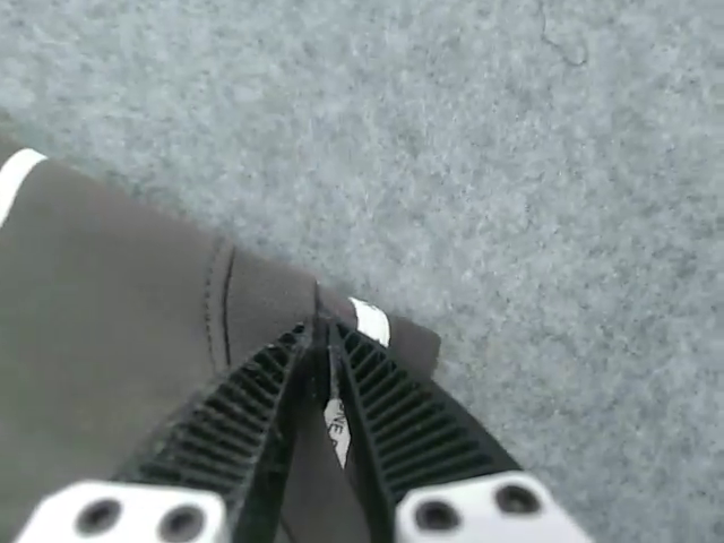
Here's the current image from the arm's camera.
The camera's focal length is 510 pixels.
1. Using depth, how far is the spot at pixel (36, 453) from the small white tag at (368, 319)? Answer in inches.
3.4
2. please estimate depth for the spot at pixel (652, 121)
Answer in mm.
147
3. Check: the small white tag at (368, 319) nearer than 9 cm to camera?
no
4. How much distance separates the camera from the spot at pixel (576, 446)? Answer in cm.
14.4
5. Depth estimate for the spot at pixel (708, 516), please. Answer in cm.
14.8
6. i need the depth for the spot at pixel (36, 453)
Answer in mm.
125
